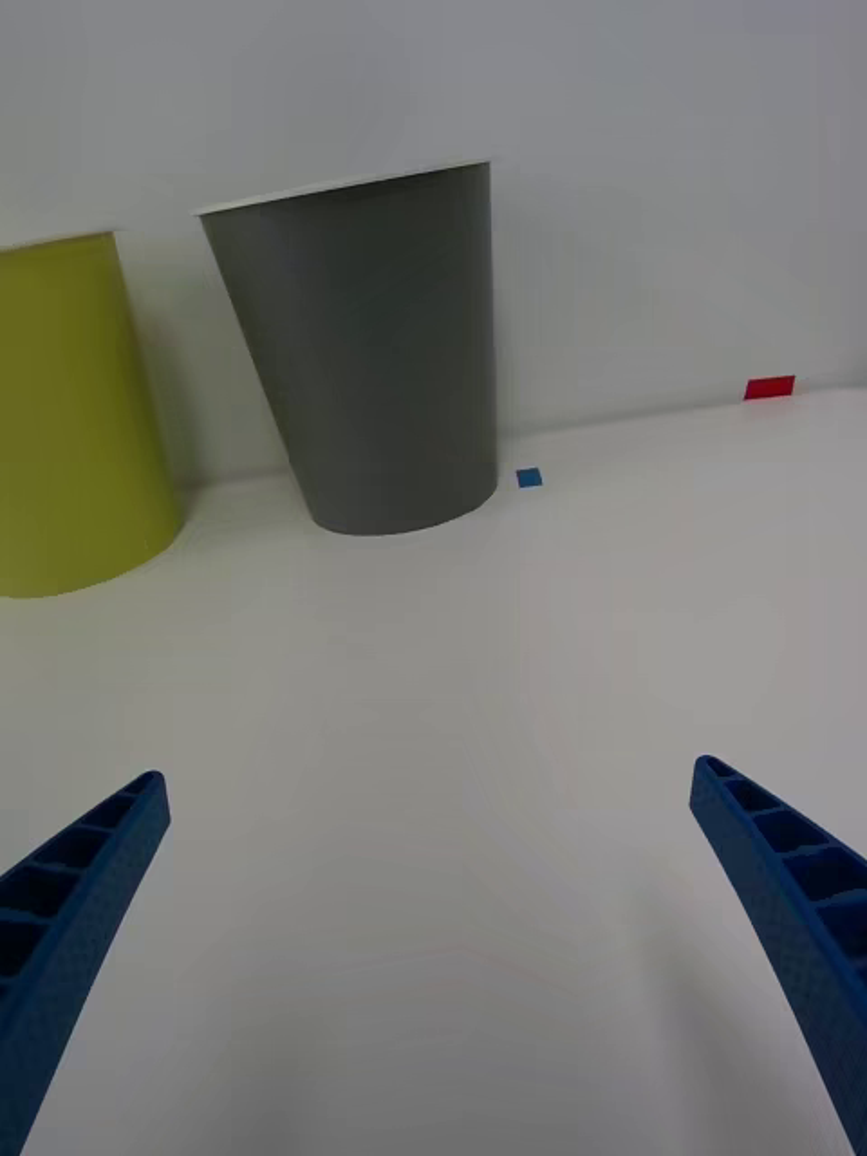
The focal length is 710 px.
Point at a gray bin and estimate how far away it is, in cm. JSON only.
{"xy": [371, 345], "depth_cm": 45.2}
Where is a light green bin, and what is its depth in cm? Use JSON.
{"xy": [71, 434], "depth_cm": 47.9}
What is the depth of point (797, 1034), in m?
0.199
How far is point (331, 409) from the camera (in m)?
0.478
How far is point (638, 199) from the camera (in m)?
0.570
